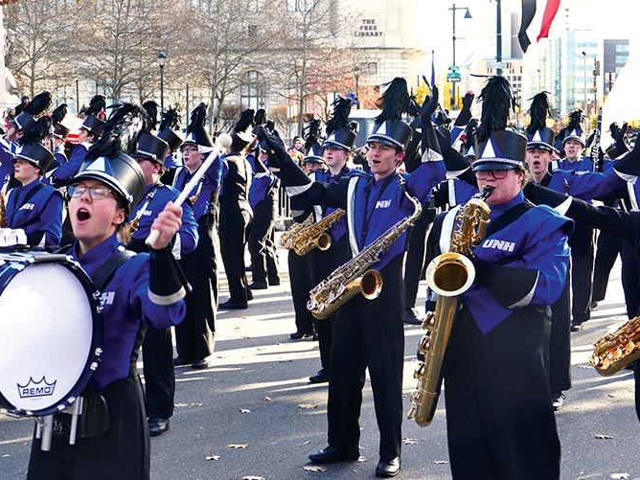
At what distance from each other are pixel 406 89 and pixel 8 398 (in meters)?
4.67

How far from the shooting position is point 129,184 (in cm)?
461

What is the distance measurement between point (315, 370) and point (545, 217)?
532 cm

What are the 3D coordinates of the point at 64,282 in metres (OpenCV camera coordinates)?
(-0.91, 0.15, 4.07)

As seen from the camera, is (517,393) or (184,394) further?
(184,394)

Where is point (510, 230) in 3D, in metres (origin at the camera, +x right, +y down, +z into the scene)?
(0.88, -0.04, 5.31)

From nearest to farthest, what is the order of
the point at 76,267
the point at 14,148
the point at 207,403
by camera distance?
1. the point at 76,267
2. the point at 207,403
3. the point at 14,148

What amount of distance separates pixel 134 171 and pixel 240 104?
186ft

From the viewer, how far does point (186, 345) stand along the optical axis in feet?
34.4

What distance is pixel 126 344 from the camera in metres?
4.39

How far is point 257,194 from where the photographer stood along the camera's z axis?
1560cm

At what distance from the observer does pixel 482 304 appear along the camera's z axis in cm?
523

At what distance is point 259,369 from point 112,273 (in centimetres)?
611

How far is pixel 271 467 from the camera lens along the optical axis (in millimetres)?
7209

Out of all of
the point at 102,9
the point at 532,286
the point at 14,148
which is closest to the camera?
the point at 532,286

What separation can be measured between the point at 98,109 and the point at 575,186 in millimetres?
5980

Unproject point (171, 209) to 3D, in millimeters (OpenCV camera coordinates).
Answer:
(-513, -106, 3933)

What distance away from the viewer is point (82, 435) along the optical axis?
419 cm

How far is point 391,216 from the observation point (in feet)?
23.7

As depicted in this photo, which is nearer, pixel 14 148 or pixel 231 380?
pixel 231 380

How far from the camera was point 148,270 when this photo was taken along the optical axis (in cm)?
438

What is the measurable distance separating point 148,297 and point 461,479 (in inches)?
71.8
